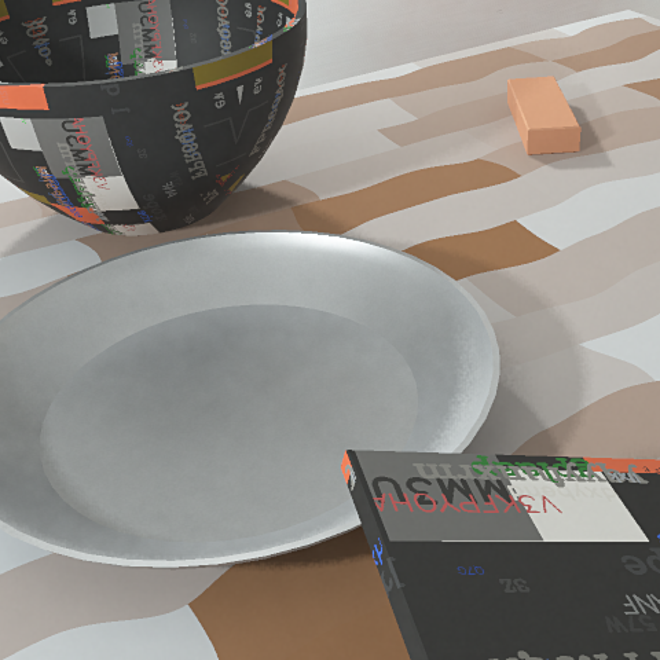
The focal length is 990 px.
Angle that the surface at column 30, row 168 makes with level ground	65 degrees
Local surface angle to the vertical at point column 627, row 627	73 degrees
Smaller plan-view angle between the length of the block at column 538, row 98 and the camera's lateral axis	89 degrees
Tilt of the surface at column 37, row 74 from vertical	24 degrees
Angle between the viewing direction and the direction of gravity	57 degrees
